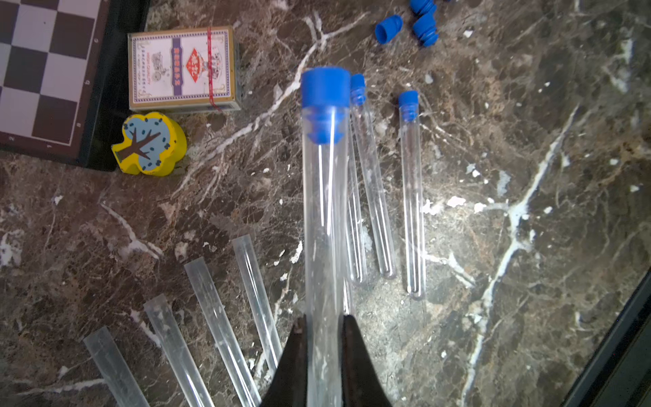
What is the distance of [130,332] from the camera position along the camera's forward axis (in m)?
0.20

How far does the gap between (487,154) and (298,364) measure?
0.700ft

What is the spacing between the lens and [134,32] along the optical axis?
20.0cm

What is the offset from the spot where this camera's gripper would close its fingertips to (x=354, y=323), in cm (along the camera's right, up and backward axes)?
(1.3, 0.6, 0.8)

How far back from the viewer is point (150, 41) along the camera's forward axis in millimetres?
189

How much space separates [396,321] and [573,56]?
0.862 ft

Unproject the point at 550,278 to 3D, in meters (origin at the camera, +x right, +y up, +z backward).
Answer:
(0.194, -0.064, -0.192)

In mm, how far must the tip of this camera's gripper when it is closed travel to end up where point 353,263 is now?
105

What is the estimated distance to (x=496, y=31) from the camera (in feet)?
0.65

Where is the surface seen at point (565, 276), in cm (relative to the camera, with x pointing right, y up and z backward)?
(20.7, -6.2, -19.2)

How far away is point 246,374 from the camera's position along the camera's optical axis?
0.20m

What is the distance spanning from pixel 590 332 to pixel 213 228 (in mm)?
329

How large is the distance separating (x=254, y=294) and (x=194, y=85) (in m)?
0.17

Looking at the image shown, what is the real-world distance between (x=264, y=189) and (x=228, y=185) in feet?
0.11

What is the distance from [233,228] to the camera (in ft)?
0.66

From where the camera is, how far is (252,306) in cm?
19.7

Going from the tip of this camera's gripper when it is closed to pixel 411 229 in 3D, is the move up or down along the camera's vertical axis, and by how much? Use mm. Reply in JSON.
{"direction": "up", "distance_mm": 25}

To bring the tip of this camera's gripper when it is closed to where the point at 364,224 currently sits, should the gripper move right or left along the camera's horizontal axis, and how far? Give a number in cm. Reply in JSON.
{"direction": "right", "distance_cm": 3.8}

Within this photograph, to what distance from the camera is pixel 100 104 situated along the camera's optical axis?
0.18m

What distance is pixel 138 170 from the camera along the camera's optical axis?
0.20 meters

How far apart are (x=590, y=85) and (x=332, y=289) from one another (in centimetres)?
28.0

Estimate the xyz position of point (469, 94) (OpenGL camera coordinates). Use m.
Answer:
(0.130, 0.084, -0.198)
